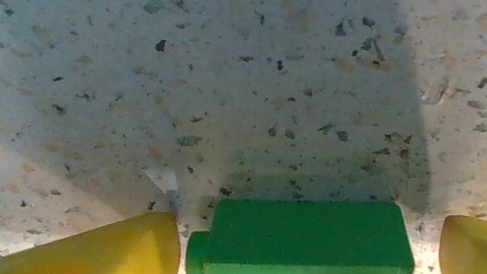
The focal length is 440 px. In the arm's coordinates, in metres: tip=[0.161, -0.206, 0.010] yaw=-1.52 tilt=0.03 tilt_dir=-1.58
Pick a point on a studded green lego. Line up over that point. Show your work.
Studded green lego: pixel (302, 273)
Spot straight below the gripper: (307, 237)
Offset right in the picture ≈ -0.001 m
Offset up in the picture ≈ 0.005 m, ignoring height (the point only appears below the landing spot because of the viewpoint)
Picture right, in the arm's axes = (cos(yaw), sin(yaw)) = (cos(-1.52), sin(-1.52)) = (0.051, -0.999)
Picture up, in the arm's axes = (-sin(yaw), cos(yaw)) = (0.999, 0.051)
Move = offset right × picture right + offset up × picture up = -0.001 × (0.051, -0.999) + 0.005 × (0.999, 0.051) = (0.005, 0.001) m
Goal = tip + move = (0.161, -0.206) + (0.005, 0.001) = (0.166, -0.205) m
Distance to move = √(0.005² + 0.001²) = 0.005 m
Lined up to begin with (within 0.02 m)? 0.005 < 0.02, so yes
